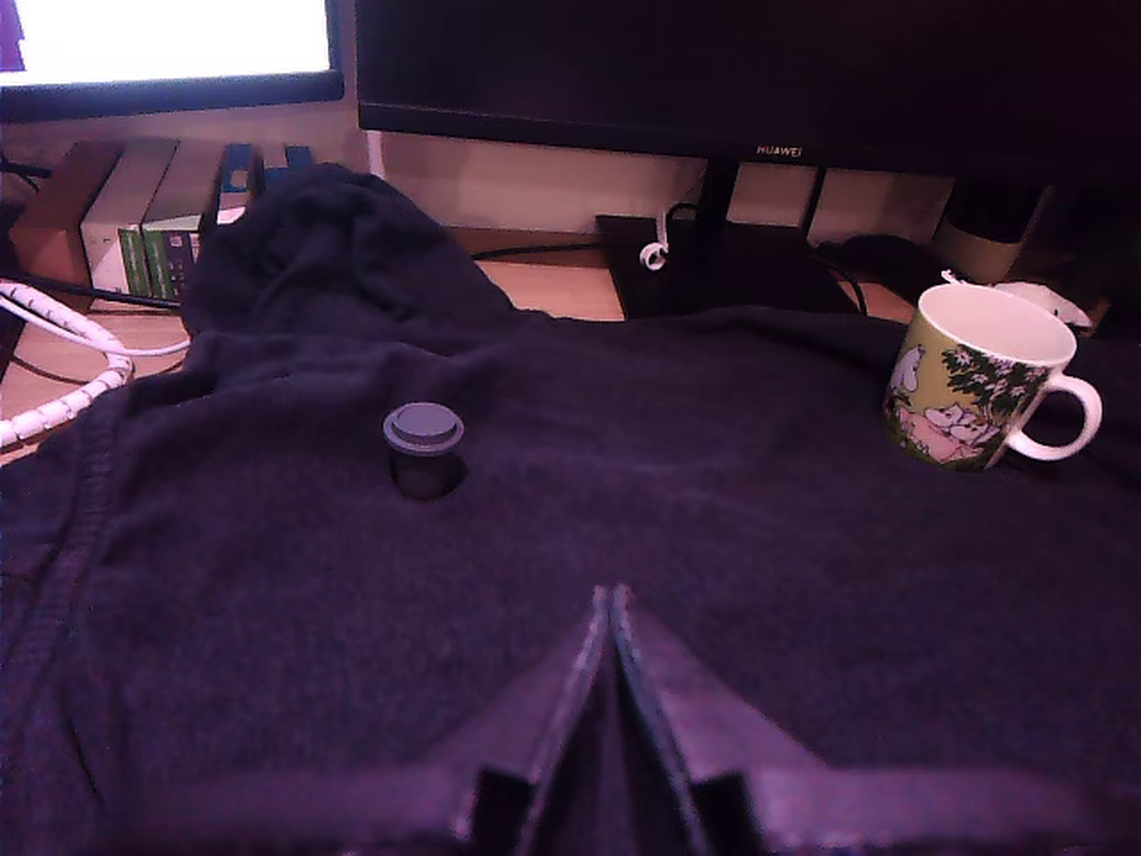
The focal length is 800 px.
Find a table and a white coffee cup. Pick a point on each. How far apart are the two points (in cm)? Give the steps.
Table: at (749, 535), depth ≈ 38.9 cm
White coffee cup: at (985, 378), depth ≈ 41.8 cm
Difference across the image ≈ 14.9 cm
Depth difference = 41.8 - 38.9 = 2.9 cm
Distance = sqrt(difference across the image^2 + depth difference^2) = sqrt(14.9^2 + 2.9^2) = 15.2 cm
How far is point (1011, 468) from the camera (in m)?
0.457
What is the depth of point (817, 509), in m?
0.413
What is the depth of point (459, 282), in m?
0.510
